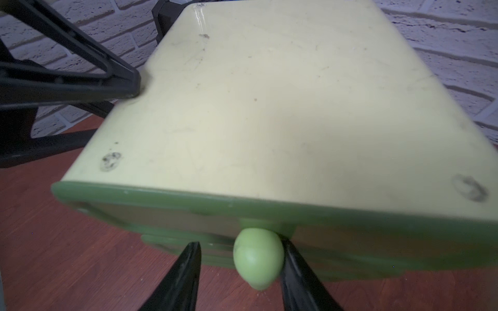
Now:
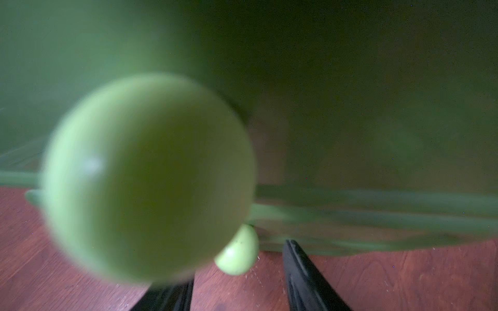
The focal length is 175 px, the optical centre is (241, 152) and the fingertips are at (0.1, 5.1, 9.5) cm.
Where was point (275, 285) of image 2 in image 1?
[280, 303]
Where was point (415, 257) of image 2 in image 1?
[391, 285]
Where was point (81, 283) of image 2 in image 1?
[127, 294]
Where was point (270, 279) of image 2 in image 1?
[277, 298]
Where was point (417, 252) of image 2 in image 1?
[393, 282]
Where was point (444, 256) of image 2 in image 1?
[414, 286]
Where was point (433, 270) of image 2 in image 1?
[405, 297]
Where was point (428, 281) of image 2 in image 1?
[400, 306]
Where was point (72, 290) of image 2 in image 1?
[120, 299]
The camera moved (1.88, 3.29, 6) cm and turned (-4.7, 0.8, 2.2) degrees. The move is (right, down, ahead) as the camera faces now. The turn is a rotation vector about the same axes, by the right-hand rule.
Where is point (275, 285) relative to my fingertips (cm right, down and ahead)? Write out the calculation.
Match in image 1: (280, 303)
Lens distortion: small
Without the rotation = (280, 303) rotated by (4.7, -0.8, -2.2) degrees = (280, 278)
Shift in y = 278 − 285 = -7 px, too small to triangulate
Estimated depth ≈ 16.4 cm
Right of the camera ≈ 3.2 cm
Down from the camera ≈ 11.7 cm
Offset = (right, down, depth) − fingertips = (3.2, 11.7, 16.4) − (0.1, 5.1, 9.5) = (3.1, 6.6, 6.9) cm
Would the fingertips close on that exact spot? no
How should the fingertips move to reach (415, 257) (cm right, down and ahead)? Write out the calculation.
Match in image 1: (391, 285)
Lens distortion: small
Without the rotation = (391, 285) rotated by (4.7, -0.8, -2.2) degrees = (383, 257)
Shift in x = 383 − 415 = -32 px
Pixels from centre = 383 − 241 = 142 px
Depth = (focal length × move right − pixels from centre × move ahead) / shift = (175 × 1.88 − 142 × 6) / (-32) = (329 − 852) / (-32) = -523 / (-32) = 16.3 cm
Right of the camera ≈ 16.3 cm
Down from the camera ≈ 9.1 cm
Offset = (right, down, depth) − fingertips = (16.3, 9.1, 16.3) − (0.1, 5.1, 9.5) = (16.2, 4.0, 6.8) cm
Would the fingertips close on that exact spot? no
